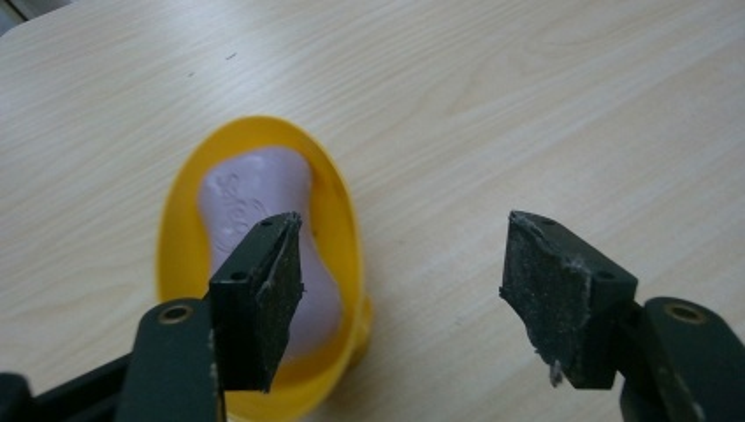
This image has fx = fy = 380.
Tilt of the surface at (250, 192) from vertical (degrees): 82
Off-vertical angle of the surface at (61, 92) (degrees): 90
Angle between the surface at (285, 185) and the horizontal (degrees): 34
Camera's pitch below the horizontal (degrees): 58
